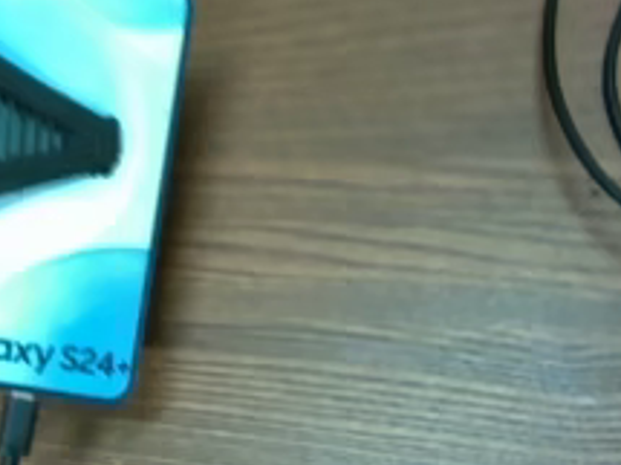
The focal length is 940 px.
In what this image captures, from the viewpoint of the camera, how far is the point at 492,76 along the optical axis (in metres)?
0.400

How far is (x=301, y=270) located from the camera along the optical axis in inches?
14.99

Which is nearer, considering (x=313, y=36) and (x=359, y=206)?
(x=359, y=206)

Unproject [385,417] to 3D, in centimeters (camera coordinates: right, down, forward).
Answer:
(2.7, 7.0, 35.8)

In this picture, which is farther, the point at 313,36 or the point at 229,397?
the point at 313,36

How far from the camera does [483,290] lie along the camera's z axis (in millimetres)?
371

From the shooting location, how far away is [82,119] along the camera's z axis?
0.315 metres

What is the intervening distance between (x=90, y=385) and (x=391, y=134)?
0.162 m

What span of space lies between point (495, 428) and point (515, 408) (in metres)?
0.010

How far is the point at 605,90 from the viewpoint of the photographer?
1.282ft

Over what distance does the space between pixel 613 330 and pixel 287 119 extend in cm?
15.2

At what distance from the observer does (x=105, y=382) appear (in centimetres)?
31.8

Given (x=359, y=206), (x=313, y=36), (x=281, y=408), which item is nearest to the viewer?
(x=281, y=408)

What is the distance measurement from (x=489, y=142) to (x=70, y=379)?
0.622 feet

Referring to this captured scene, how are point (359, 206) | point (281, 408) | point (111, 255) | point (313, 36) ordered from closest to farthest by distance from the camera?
point (111, 255), point (281, 408), point (359, 206), point (313, 36)

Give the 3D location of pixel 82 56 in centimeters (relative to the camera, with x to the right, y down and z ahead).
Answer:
(-8.1, -6.2, 32.9)

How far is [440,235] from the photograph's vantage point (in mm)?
380

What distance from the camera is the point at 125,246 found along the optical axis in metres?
0.328

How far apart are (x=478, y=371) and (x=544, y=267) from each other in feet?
0.154

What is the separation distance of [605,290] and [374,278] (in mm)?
83

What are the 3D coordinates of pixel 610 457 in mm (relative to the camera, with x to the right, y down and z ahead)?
(104, 80, 345)

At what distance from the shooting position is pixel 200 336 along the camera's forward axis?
37.6 centimetres
